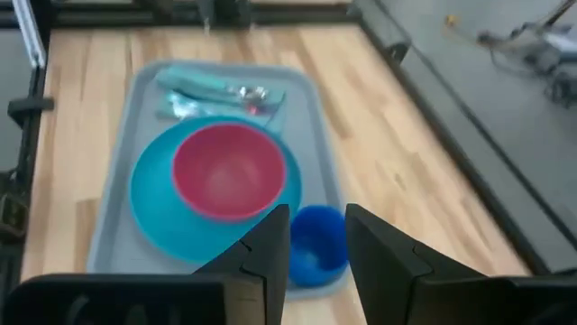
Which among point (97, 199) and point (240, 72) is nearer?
point (97, 199)

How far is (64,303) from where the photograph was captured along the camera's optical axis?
0.119 feet

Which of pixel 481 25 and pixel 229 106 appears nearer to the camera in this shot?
pixel 229 106

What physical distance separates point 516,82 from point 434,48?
755 mm

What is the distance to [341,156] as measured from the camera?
554 mm

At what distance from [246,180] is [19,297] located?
41.1 centimetres

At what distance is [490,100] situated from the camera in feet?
7.56

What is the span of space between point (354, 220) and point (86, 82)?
2.018ft

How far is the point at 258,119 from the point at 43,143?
1.131ft

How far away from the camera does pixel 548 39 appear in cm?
284.9

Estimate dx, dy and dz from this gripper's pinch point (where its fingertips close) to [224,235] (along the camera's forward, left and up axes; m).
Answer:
(0.300, 0.102, -0.079)

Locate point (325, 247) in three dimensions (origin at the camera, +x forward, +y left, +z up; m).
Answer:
(0.426, -0.052, -0.120)

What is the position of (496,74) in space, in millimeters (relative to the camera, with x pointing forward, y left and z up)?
(2532, -1809, 794)

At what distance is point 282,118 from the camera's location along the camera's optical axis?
567mm

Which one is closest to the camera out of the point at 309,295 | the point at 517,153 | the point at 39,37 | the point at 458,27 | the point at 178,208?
the point at 309,295

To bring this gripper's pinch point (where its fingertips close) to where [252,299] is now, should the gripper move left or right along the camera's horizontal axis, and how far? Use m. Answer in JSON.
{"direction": "left", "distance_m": 0.016}

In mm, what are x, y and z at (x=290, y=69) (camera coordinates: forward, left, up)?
(625, -3, 204)

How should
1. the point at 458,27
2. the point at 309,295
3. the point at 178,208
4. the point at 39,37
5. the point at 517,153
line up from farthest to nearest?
the point at 458,27 > the point at 517,153 > the point at 39,37 > the point at 178,208 > the point at 309,295

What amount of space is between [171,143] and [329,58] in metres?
0.44

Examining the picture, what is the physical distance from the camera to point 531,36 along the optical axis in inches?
115.54

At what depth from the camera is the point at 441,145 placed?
0.62 metres

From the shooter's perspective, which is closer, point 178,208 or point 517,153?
point 178,208

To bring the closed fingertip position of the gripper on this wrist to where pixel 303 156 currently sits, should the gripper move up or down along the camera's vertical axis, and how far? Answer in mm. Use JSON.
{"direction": "up", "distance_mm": 34}

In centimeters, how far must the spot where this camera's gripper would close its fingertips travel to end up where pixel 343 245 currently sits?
29.5

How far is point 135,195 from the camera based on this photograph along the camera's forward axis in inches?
15.96

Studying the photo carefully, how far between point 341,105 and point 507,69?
9.167 ft

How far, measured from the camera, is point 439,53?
100.58 inches
